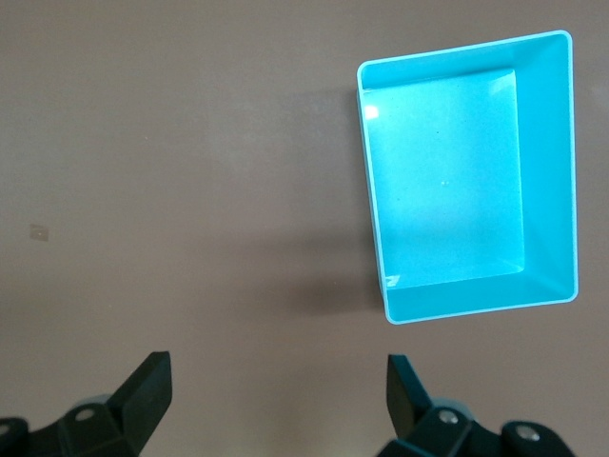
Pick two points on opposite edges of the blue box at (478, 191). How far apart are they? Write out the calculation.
Real size ~ 31.7 cm
Edge pixels: (462, 48), (492, 310)
Size in the image = sqrt((492 - 462)**2 + (310 - 48)**2) = 264 px
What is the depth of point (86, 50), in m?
0.518
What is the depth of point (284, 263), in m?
0.560
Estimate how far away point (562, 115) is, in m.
0.428
